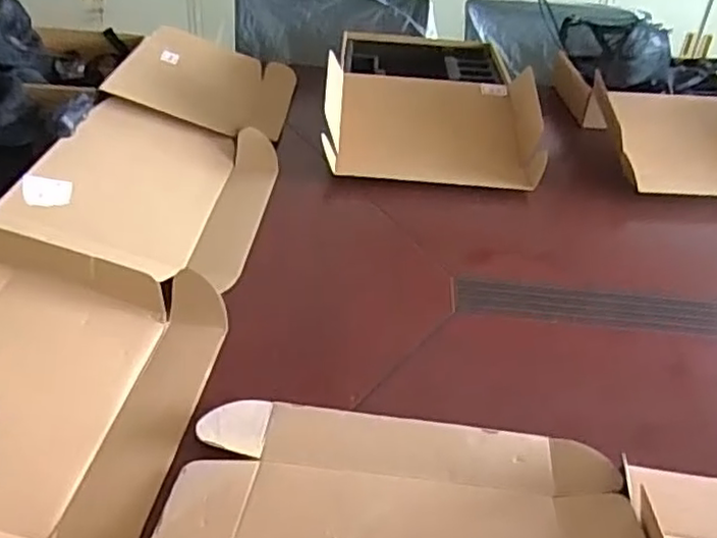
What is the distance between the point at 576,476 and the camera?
701mm

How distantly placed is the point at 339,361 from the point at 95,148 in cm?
57.2

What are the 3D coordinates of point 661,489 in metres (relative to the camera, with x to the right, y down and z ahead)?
(0.302, 0.220, 0.663)

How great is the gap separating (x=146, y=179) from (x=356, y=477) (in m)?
0.64

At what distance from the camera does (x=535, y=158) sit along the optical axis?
1.21 metres

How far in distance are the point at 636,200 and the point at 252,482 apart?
2.966 ft

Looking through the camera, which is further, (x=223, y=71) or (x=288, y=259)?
(x=223, y=71)

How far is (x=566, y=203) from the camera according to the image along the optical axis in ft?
4.07

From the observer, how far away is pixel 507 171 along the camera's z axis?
4.004ft

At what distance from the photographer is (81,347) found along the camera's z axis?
0.82 metres

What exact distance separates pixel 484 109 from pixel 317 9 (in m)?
0.58

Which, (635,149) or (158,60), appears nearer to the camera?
(635,149)

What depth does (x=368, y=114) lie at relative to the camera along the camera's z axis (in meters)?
1.30

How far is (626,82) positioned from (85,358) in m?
1.14

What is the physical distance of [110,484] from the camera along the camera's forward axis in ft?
2.27

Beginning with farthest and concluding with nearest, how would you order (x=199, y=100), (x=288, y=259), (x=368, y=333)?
(x=199, y=100) → (x=288, y=259) → (x=368, y=333)

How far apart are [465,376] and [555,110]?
3.295 ft

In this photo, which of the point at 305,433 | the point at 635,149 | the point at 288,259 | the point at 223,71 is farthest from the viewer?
the point at 223,71

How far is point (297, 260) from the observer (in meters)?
1.01

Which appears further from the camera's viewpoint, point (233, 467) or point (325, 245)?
point (325, 245)

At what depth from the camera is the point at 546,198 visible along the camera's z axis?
4.046 feet

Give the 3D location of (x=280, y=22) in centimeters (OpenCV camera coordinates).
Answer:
(-19.0, -60.4, 168.1)

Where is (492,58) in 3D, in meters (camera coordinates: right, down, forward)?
(0.308, -0.483, 1.547)
